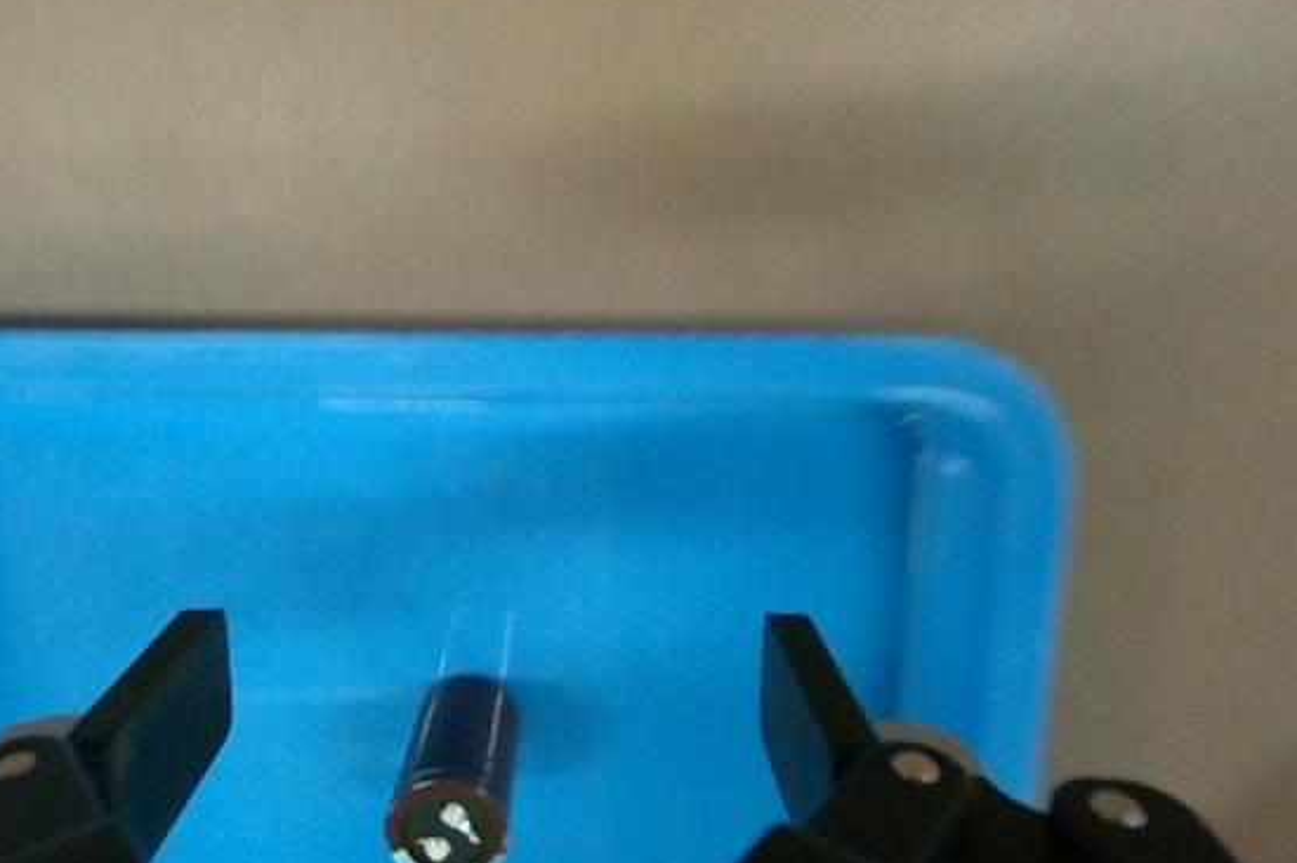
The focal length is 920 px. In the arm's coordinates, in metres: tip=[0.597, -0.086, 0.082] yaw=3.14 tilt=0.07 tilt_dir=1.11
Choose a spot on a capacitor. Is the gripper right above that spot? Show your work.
Capacitor: pixel (446, 814)
Spot straight below the gripper: (523, 500)
Offset right in the picture ≈ -0.016 m
Offset up in the picture ≈ -0.056 m
Picture right, in the arm's axes = (cos(yaw), sin(yaw)) = (cos(3.14), sin(3.14)) = (-1.000, 0.002)
Picture up, in the arm's axes = (-sin(yaw), cos(yaw)) = (-0.002, -1.000)
Move = offset right * picture right + offset up * picture up = -0.016 * (-1.000, 0.002) + (-0.056) * (-0.002, -1.000) = (0.016, 0.056) m
New position = tip + move = (0.597, -0.086) + (0.016, 0.056) = (0.613, -0.030) m
Length of the move = sqrt(0.016^2 + 0.056^2) = 0.058 m
Lined up (within 0.02 m)? 0.058 >= 0.02, so no
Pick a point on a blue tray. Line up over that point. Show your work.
Blue tray: pixel (569, 515)
Spot straight below the gripper: (523, 500)
Offset right in the picture ≈ 0.012 m
Offset up in the picture ≈ -0.005 m
Picture right, in the arm's axes = (cos(yaw), sin(yaw)) = (cos(3.14), sin(3.14)) = (-1.000, 0.002)
Picture up, in the arm's axes = (-sin(yaw), cos(yaw)) = (-0.002, -1.000)
Move = offset right * picture right + offset up * picture up = 0.012 * (-1.000, 0.002) + (-0.005) * (-0.002, -1.000) = (-0.012, 0.005) m
New position = tip + move = (0.597, -0.086) + (-0.012, 0.005) = (0.585, -0.081) m
Length of the move = sqrt((-0.012)^2 + 0.005^2) = 0.013 m
Lined up before moving (within 0.02 m)? 0.013 < 0.02, so yes
